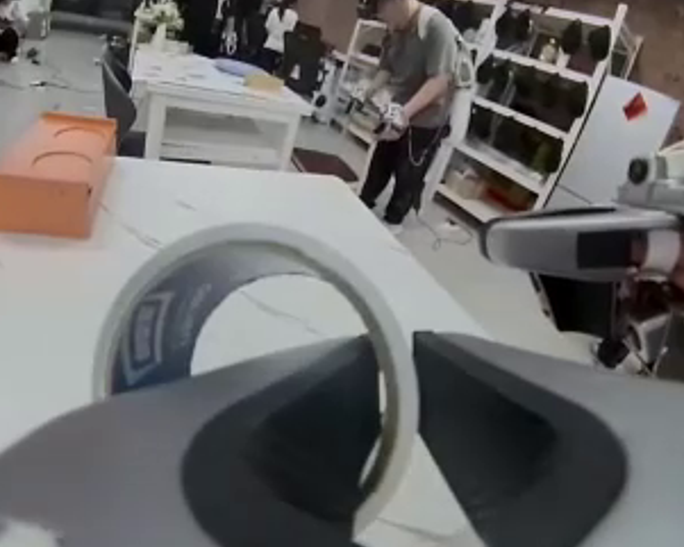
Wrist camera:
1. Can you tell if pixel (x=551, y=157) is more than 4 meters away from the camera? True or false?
False
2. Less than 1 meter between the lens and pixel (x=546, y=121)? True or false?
False
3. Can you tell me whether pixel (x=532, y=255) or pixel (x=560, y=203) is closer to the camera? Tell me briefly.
Going with pixel (x=532, y=255).
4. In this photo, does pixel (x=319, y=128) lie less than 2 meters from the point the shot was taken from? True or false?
False
